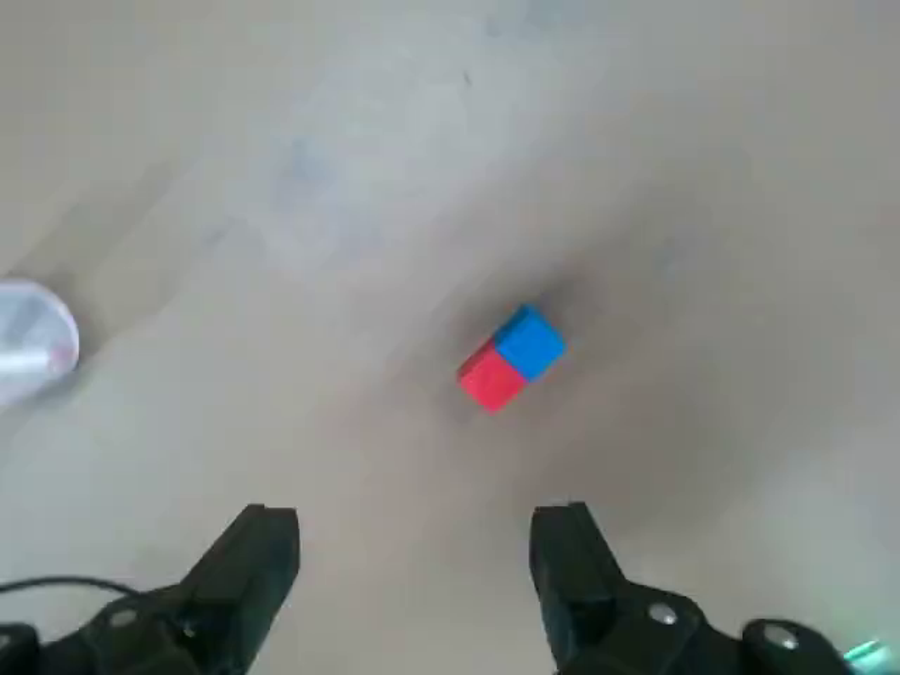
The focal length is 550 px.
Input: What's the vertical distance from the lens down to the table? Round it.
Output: 39 cm.
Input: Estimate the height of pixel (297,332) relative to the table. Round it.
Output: 0 cm.
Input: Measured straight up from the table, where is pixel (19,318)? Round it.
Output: 4 cm.
